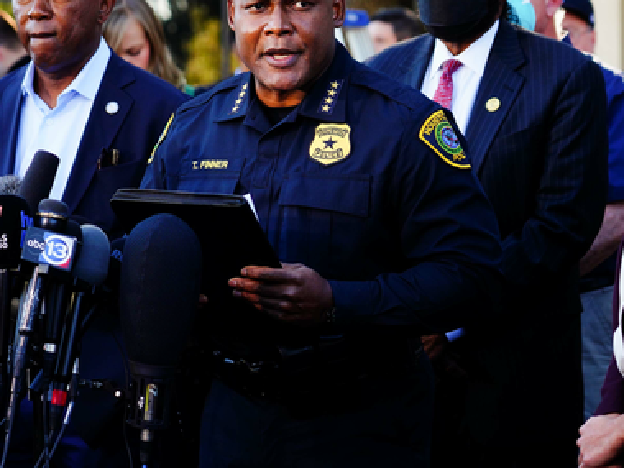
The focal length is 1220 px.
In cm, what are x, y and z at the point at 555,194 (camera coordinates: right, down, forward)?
(72, -12, 359)

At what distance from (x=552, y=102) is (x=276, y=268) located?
1.40 m

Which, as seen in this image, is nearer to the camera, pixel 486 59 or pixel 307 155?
pixel 307 155

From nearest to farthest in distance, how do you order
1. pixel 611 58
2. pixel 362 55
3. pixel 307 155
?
pixel 307 155 → pixel 362 55 → pixel 611 58

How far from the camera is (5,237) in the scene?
2.39m

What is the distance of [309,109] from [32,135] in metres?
1.23

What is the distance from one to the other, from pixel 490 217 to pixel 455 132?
0.23 meters

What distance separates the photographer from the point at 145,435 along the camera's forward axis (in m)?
2.34

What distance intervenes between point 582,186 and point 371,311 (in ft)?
3.83

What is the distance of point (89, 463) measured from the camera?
3468 millimetres

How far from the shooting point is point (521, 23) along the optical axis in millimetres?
4567

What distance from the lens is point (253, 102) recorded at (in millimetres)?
3030

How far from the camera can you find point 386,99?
2.92 meters

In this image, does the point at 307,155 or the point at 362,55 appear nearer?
the point at 307,155

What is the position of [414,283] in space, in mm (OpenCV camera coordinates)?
(229, 110, 2728)

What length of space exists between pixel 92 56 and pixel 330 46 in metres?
1.13

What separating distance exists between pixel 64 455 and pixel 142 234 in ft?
4.32

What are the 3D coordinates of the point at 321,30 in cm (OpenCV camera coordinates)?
(2, -49, 292)

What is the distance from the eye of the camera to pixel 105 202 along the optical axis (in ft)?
11.7

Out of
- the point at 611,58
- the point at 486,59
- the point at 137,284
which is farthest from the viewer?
the point at 611,58

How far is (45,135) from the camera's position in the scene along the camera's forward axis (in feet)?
12.4

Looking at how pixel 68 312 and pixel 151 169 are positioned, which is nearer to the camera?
pixel 68 312

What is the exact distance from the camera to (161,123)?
372 cm
